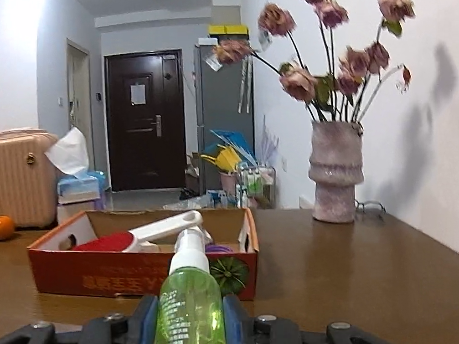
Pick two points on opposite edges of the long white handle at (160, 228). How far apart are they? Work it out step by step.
Physical span ≈ 10.8 cm
Endpoints: (135, 236), (201, 216)
Apparent span = √((201 - 135)² + (236 - 216)²) = 69 px
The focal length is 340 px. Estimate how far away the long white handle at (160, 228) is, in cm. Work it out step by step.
Depth = focal length × physical span / apparent span = 340 × 10.8 / 69 = 53.2 cm
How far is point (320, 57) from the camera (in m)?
1.238
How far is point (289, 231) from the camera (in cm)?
70.7
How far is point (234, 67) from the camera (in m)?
3.008
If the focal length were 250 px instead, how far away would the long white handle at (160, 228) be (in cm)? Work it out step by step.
Depth = focal length × physical span / apparent span = 250 × 10.8 / 69 = 39.1 cm
